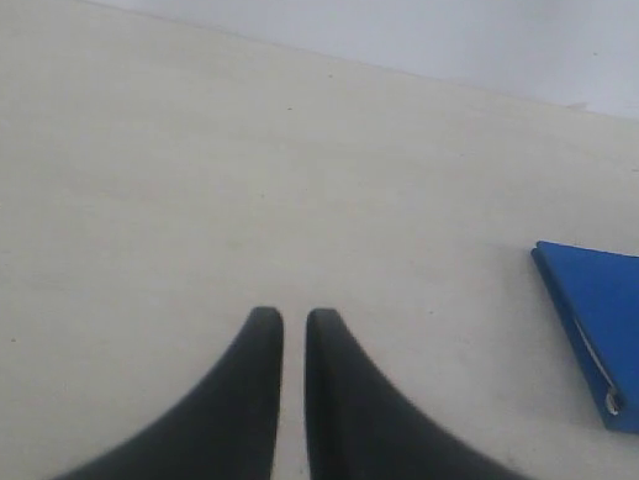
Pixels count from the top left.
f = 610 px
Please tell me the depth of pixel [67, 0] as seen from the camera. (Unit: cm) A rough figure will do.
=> About 59cm.
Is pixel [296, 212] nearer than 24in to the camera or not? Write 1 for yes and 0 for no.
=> 1
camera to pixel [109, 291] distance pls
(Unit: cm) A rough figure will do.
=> About 32cm.
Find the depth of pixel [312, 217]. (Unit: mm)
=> About 413mm.
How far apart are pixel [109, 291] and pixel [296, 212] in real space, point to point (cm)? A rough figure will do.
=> About 14cm.
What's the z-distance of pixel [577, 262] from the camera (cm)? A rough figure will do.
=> About 41cm.
